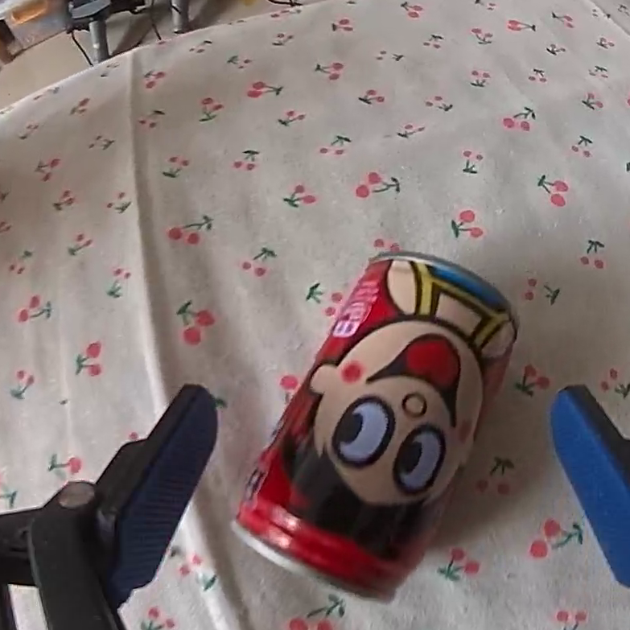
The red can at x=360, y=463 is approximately 0.04 meters in width.
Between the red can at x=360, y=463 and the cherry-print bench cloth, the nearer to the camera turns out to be the red can.
